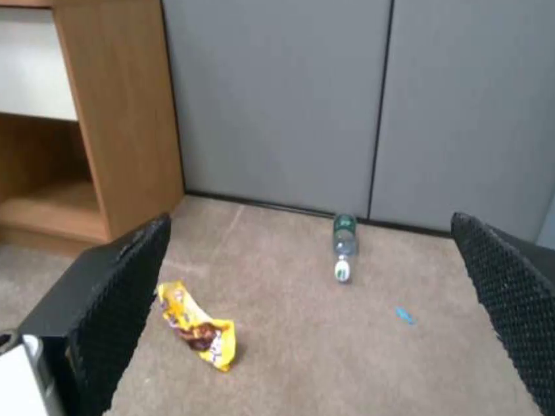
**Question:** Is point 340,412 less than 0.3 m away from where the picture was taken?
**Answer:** No

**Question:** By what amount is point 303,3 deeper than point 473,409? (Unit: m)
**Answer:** 0.251 m

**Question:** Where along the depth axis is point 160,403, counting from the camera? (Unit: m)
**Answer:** 0.512 m

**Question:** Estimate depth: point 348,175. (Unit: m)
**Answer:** 0.867 m

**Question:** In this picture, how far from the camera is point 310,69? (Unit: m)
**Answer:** 0.790 m

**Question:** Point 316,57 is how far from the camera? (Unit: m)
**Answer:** 0.775 m

